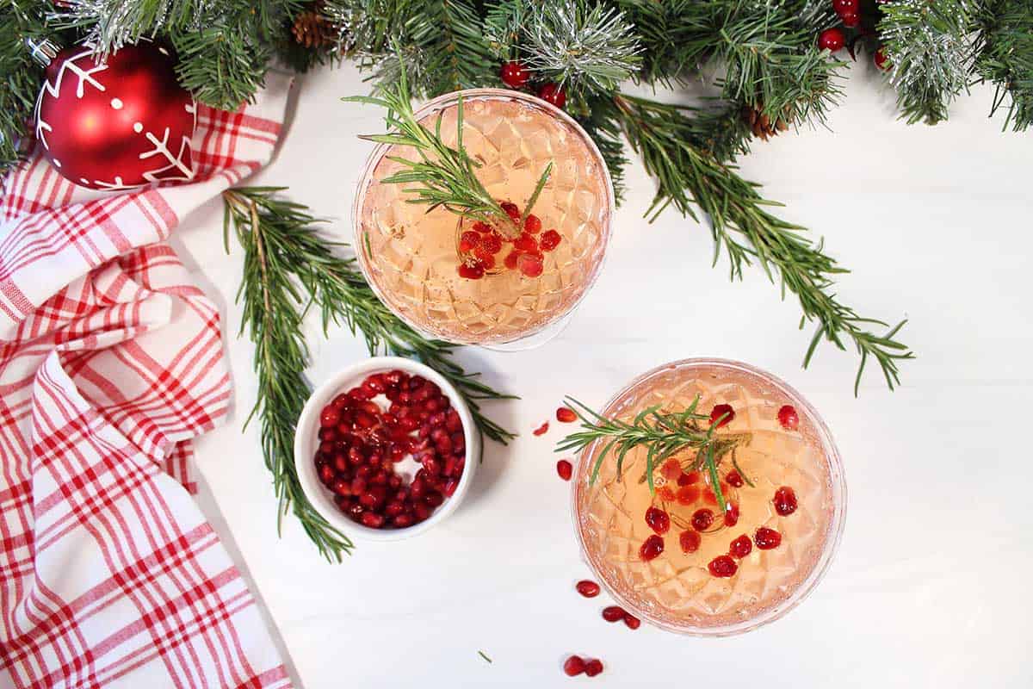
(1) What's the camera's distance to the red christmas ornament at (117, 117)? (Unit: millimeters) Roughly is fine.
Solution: 496 millimetres.
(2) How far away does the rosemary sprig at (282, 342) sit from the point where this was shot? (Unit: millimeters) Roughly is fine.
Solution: 551 millimetres.
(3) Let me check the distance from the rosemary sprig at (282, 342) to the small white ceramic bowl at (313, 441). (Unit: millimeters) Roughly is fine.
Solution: 47 millimetres.
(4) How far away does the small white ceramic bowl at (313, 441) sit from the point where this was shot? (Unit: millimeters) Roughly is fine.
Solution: 537 millimetres.
